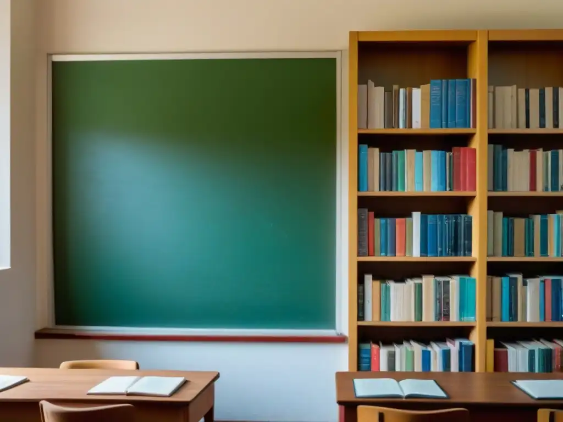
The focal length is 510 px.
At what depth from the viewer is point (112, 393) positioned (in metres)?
2.38

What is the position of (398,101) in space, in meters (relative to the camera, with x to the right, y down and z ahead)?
(0.79, -0.74, 3.46)

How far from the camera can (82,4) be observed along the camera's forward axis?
3816mm

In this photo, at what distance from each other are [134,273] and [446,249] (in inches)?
87.7

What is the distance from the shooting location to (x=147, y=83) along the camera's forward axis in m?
3.79

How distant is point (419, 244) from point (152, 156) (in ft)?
6.58

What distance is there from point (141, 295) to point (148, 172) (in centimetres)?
91

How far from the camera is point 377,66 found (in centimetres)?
369

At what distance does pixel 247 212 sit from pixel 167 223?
1.95 feet

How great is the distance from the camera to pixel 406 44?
357 cm

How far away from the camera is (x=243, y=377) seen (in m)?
3.74

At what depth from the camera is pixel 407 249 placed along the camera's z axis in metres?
3.46

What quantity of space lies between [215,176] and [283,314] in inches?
44.4

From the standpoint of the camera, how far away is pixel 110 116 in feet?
12.5

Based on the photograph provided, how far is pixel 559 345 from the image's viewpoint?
11.2 feet

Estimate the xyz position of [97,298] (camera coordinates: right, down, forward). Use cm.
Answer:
(-137, 65, 384)

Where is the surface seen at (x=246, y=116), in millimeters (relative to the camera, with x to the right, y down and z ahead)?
(-259, -688, 3752)

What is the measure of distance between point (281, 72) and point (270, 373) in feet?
7.16
